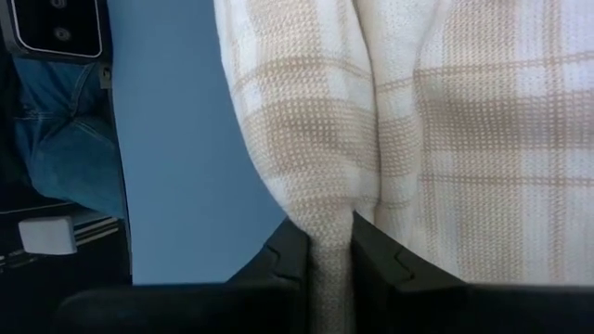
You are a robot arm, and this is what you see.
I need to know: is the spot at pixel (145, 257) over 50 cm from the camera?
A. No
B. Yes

A. No

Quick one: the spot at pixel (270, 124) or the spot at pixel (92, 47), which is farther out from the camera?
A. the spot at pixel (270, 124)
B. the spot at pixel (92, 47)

B. the spot at pixel (92, 47)

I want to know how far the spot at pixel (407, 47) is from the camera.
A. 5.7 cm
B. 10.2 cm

B. 10.2 cm

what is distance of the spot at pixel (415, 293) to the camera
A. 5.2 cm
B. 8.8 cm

A. 5.2 cm

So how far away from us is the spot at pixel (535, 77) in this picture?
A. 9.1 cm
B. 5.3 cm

A. 9.1 cm

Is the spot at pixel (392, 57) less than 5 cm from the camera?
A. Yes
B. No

B. No

